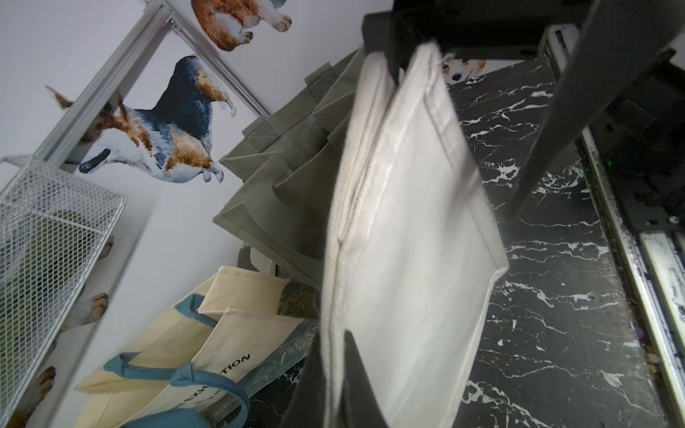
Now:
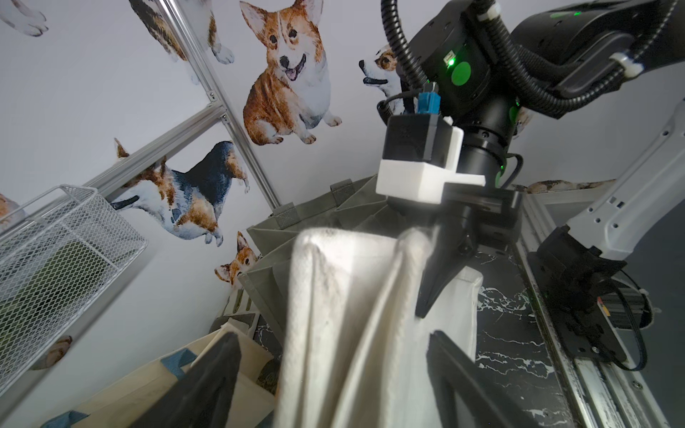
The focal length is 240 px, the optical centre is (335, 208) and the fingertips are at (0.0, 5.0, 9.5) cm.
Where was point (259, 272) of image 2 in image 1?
[234, 210]
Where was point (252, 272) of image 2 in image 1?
[226, 212]
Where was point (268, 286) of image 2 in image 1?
[251, 222]
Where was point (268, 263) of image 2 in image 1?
[242, 199]
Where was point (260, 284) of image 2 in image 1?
[243, 221]
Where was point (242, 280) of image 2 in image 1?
[219, 222]
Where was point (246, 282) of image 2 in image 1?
[225, 223]
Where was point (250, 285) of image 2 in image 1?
[230, 225]
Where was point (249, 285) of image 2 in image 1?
[230, 226]
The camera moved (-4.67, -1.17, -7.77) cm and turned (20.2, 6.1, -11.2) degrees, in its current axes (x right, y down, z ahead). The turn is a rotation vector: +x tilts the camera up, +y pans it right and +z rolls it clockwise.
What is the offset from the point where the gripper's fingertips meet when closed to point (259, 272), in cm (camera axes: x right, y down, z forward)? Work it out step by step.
Match in image 1: (234, 210)
Lens distortion: small
Corrected for the turn = (234, 210) rotated by (-20.2, -6.1, 11.2) degrees = (189, 275)
Shift in x = 189 - 259 = -70 px
Pixels from centre = 189 - 335 = -146 px
Depth = (focal length * move right - pixels from centre * move ahead) / shift = (240 * (-4.67) - (-146) * (-7.77)) / (-70) = (-1120.8 - 1134.42) / (-70) = -2255.22 / (-70) = 32.2 cm
Right of the camera: about -10.2 cm
Down from the camera: about 7.9 cm
Offset = (right, down, depth) - fingertips = (-10.2, 7.9, 32.2) - (0.0, 5.0, 9.5) = (-10.2, 2.9, 22.7) cm
Between the fingers? no
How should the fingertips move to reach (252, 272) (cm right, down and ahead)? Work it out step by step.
Match in image 1: (226, 212)
Lens distortion: small
Corrected for the turn = (226, 212) rotated by (-20.2, -6.1, 11.2) degrees = (179, 276)
Shift in x = 179 - 252 = -73 px
Pixels from centre = 179 - 335 = -156 px
Depth = (focal length * move right - pixels from centre * move ahead) / shift = (240 * (-4.67) - (-156) * (-7.77)) / (-73) = (-1120.8 - 1212.12) / (-73) = -2332.92 / (-73) = 32.0 cm
Right of the camera: about -11.0 cm
Down from the camera: about 7.9 cm
Offset = (right, down, depth) - fingertips = (-11.0, 7.9, 32.0) - (0.0, 5.0, 9.5) = (-11.0, 2.9, 22.5) cm
Between the fingers? no
